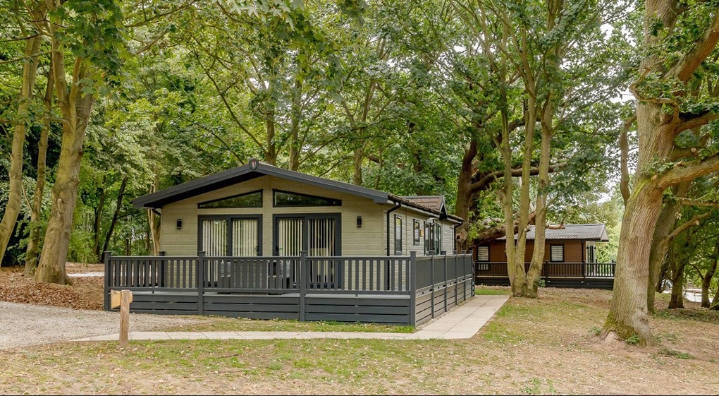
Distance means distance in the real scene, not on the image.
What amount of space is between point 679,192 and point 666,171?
7366 mm

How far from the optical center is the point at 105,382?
6.57 m

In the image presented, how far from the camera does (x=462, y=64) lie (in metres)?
19.0

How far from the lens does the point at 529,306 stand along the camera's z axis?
1733 cm

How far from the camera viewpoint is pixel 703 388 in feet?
24.4

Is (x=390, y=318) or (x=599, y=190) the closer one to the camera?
(x=390, y=318)

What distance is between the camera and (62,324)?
11.1 metres

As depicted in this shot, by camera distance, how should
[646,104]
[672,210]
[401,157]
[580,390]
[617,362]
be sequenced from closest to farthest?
[580,390], [617,362], [646,104], [672,210], [401,157]

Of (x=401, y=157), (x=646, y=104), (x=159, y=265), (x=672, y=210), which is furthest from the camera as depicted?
(x=401, y=157)

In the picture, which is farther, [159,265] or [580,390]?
[159,265]

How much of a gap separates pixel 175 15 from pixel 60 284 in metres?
7.68

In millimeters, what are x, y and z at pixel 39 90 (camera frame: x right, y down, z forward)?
(-10203, -3420, 19953)

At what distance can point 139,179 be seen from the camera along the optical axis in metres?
27.4

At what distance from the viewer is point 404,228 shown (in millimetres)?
16312

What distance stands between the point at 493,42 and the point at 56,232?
45.6ft

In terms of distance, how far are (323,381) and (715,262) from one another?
1928 centimetres

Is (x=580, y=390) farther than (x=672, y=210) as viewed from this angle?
No

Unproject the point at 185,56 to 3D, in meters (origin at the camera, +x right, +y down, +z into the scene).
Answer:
(-5.38, -4.38, 19.34)

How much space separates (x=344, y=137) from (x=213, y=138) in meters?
5.53

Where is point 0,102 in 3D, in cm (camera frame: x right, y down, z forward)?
(-856, -227, 1490)

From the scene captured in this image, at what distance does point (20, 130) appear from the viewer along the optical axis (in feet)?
56.7

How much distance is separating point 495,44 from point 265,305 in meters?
12.0

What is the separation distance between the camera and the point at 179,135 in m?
25.6
